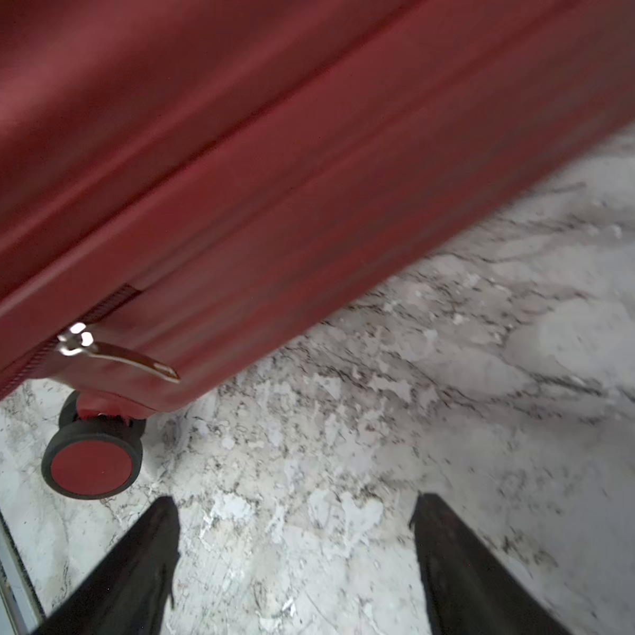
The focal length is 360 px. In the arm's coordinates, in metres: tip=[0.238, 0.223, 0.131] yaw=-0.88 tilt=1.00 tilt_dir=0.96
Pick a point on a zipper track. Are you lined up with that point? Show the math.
Zipper track: pixel (17, 378)
Going straight down, the gripper lands at: (370, 517)
Offset right in the picture: about -0.089 m
Offset up in the picture: about 0.038 m
Picture right, in the arm's axes = (cos(yaw), sin(yaw)) = (cos(-0.88), sin(-0.88)) = (0.637, -0.771)
Picture up, in the arm's axes = (-sin(yaw), cos(yaw)) = (0.771, 0.637)
Move = offset right * picture right + offset up * picture up = -0.089 * (0.637, -0.771) + 0.038 * (0.771, 0.637) = (-0.027, 0.093) m
Target = tip + move = (0.238, 0.223) + (-0.027, 0.093) = (0.211, 0.316) m
Distance to move = sqrt((-0.027)^2 + 0.093^2) = 0.097 m
Lined up (within 0.02 m)? 0.097 >= 0.02, so no
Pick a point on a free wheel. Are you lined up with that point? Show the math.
Free wheel: pixel (93, 460)
Going straight down, the gripper lands at: (370, 517)
Offset right in the picture: about -0.134 m
Offset up in the picture: about 0.024 m
Picture right, in the arm's axes = (cos(yaw), sin(yaw)) = (cos(-0.88), sin(-0.88)) = (0.637, -0.771)
Picture up, in the arm's axes = (-sin(yaw), cos(yaw)) = (0.771, 0.637)
Move = offset right * picture right + offset up * picture up = -0.134 * (0.637, -0.771) + 0.024 * (0.771, 0.637) = (-0.067, 0.119) m
Target = tip + move = (0.238, 0.223) + (-0.067, 0.119) = (0.171, 0.342) m
Distance to move = sqrt((-0.067)^2 + 0.119^2) = 0.137 m
Lined up (within 0.02 m)? 0.137 >= 0.02, so no
